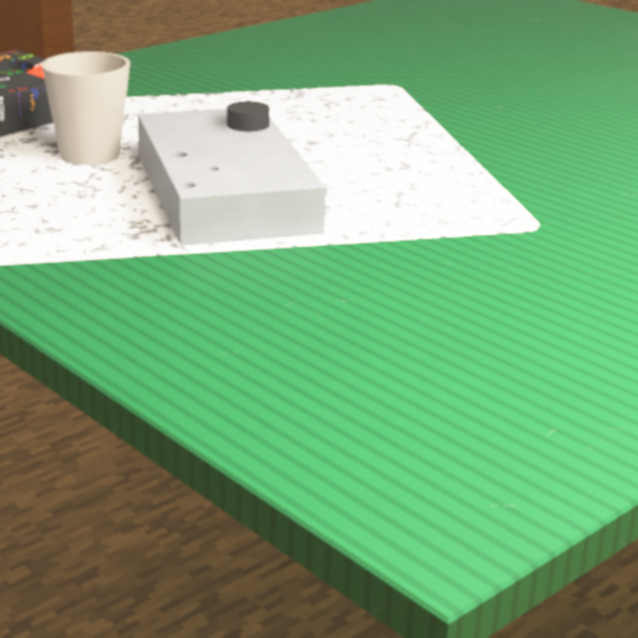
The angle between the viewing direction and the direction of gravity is 63 deg.
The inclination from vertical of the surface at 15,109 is 0 deg.
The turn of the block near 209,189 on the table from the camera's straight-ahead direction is 17 deg.
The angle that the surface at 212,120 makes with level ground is 0 deg.
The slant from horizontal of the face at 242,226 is 90 deg.
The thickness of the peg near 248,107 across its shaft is 4 centimeters.
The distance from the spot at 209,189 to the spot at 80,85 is 20 centimeters.
